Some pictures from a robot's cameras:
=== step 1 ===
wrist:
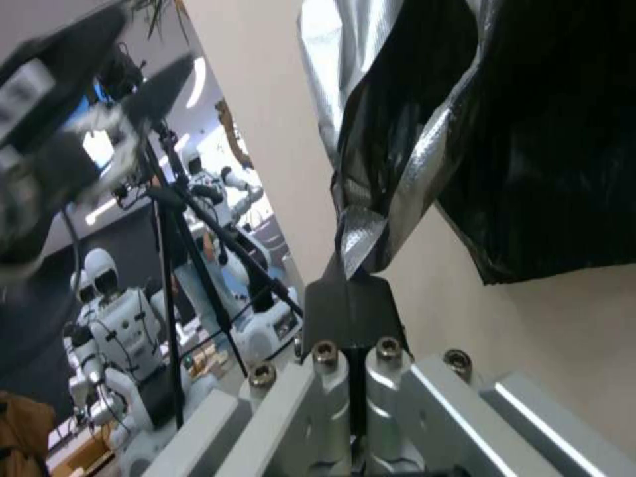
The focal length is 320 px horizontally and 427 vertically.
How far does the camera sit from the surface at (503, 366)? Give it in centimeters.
48
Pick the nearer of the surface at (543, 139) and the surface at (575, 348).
surface at (543, 139)
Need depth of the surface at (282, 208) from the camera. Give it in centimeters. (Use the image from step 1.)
73
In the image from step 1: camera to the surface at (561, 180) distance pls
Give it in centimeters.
28
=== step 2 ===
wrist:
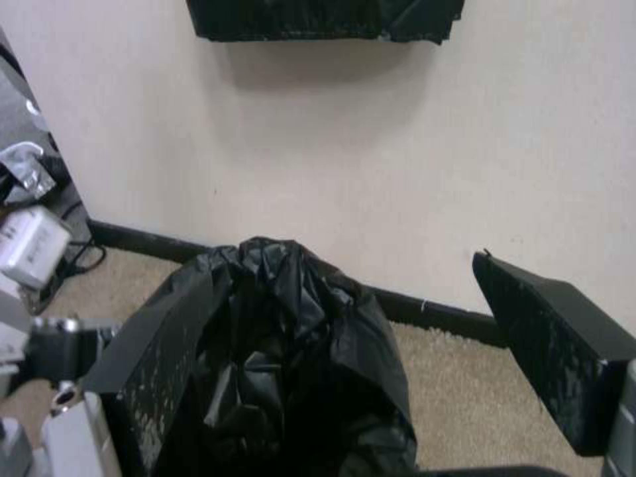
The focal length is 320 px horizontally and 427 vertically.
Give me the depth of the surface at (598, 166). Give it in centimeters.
43
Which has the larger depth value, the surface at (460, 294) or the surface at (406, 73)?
surface at (460, 294)
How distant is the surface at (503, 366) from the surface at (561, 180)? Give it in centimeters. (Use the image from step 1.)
27
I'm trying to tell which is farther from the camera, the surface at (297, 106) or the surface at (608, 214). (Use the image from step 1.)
surface at (297, 106)
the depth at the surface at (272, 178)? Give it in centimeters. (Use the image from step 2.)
58
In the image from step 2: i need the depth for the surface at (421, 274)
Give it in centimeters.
61
